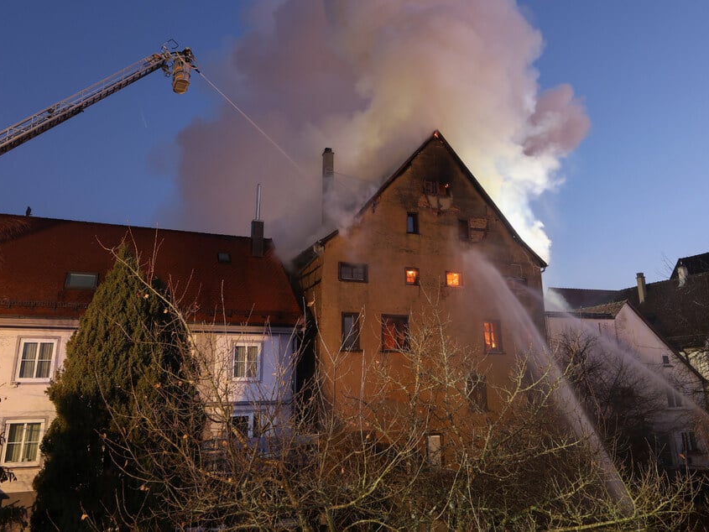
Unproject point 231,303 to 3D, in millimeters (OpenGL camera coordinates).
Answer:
(-5367, -1626, -23501)

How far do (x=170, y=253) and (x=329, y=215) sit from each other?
771cm

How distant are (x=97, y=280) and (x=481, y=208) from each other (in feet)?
58.8

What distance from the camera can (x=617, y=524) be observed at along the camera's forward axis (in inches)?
299

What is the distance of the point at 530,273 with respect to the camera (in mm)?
27312

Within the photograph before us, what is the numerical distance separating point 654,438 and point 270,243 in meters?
23.9

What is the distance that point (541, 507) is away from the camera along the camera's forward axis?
7207 millimetres

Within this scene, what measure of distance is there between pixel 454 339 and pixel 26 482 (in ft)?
56.3

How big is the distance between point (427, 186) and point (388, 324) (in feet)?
23.4

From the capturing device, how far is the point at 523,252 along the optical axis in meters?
27.4

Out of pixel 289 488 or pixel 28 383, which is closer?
pixel 289 488

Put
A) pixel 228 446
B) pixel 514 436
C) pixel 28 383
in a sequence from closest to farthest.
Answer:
pixel 228 446 < pixel 514 436 < pixel 28 383

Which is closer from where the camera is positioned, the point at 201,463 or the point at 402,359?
the point at 201,463

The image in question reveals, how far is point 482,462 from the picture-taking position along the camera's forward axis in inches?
291

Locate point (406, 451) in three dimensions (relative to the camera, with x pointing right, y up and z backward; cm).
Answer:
(64, -226, -656)

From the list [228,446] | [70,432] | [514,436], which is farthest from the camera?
[70,432]

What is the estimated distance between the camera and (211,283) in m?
24.2

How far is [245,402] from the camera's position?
70.5 ft

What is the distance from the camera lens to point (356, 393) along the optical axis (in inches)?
864

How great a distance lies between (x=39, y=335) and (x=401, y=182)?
16.4 m

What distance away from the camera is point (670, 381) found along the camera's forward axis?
33965mm

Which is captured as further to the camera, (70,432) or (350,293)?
(350,293)

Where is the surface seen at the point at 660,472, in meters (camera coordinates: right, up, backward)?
(14.66, -9.89, -25.51)
